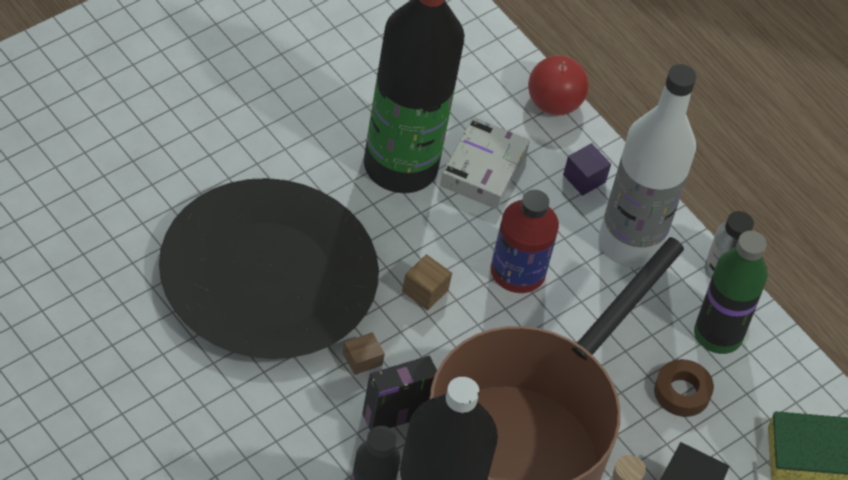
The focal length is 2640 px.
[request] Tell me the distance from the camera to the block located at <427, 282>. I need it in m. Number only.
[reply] 2.92
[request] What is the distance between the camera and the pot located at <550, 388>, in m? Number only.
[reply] 2.87
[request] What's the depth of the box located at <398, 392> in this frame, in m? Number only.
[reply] 2.79
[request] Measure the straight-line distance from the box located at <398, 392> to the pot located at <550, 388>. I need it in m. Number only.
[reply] 0.19
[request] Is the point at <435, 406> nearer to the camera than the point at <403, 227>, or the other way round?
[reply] point at <435, 406>
